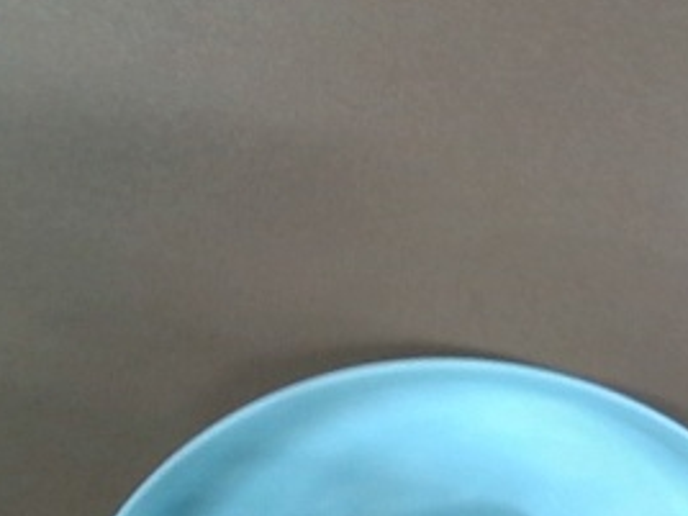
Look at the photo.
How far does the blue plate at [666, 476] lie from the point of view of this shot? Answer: 215 mm
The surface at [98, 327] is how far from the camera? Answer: 242 mm
